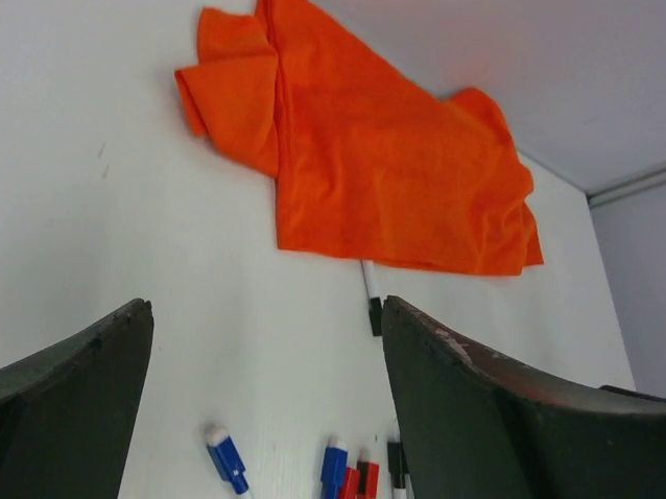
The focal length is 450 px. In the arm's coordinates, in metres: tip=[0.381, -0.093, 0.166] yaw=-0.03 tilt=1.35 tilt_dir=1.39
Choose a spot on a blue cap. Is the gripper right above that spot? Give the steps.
Blue cap: pixel (219, 444)
Spot straight below the gripper: (127, 371)
Offset right in the image ≈ 0.059 m
Offset up in the image ≈ -0.040 m
Image right, in the arm's axes = (cos(yaw), sin(yaw)) = (cos(-0.03), sin(-0.03)) = (1.000, -0.030)
Image up, in the arm's axes = (-sin(yaw), cos(yaw)) = (0.030, 1.000)
Move = offset right × image right + offset up × image up = 0.059 × (1.000, -0.030) + (-0.040) × (0.030, 1.000) = (0.058, -0.042) m
New position = tip + move = (0.381, -0.093) + (0.058, -0.042) = (0.439, -0.135) m
Length of the move = √(0.058² + (-0.042)²) = 0.072 m
Lined up (within 0.02 m)? 0.072 ≥ 0.02, so no
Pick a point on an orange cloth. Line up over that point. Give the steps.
Orange cloth: pixel (403, 180)
Spot straight below the gripper: (127, 371)
Offset right in the image ≈ 0.234 m
Offset up in the image ≈ 0.195 m
Image right, in the arm's axes = (cos(yaw), sin(yaw)) = (cos(-0.03), sin(-0.03)) = (1.000, -0.030)
Image up, in the arm's axes = (-sin(yaw), cos(yaw)) = (0.030, 1.000)
Move = offset right × image right + offset up × image up = 0.234 × (1.000, -0.030) + 0.195 × (0.030, 1.000) = (0.240, 0.188) m
New position = tip + move = (0.381, -0.093) + (0.240, 0.188) = (0.621, 0.095) m
Length of the move = √(0.240² + 0.188²) = 0.305 m
Lined up to begin with (within 0.02 m)? 0.305 ≥ 0.02, so no
